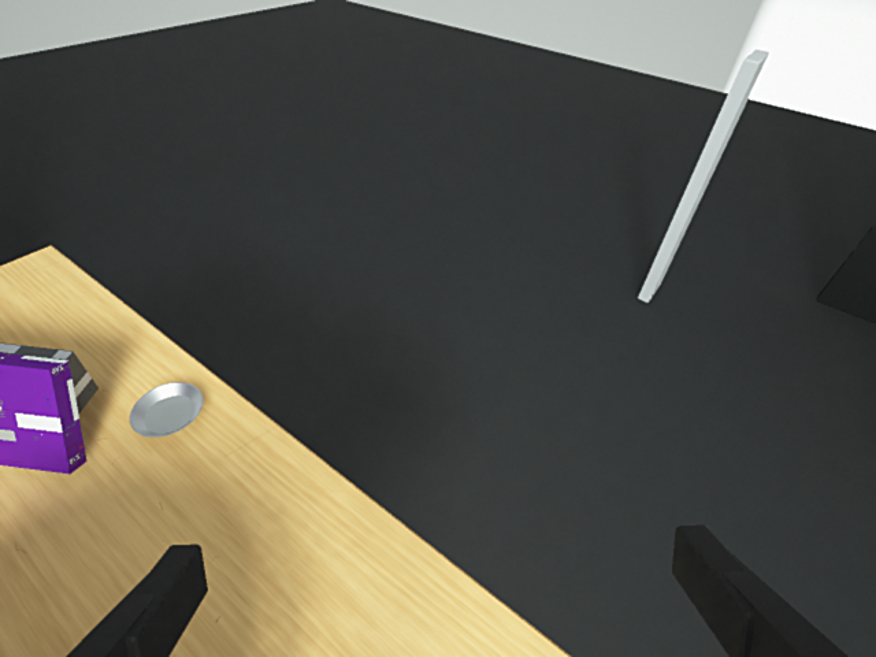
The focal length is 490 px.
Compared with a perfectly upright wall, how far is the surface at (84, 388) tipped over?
~0 degrees
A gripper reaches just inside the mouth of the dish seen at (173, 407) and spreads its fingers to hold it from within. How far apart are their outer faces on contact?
~6 cm
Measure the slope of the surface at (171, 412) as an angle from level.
~0 degrees
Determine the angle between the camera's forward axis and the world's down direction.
~46 degrees
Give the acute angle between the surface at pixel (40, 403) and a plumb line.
~25 degrees
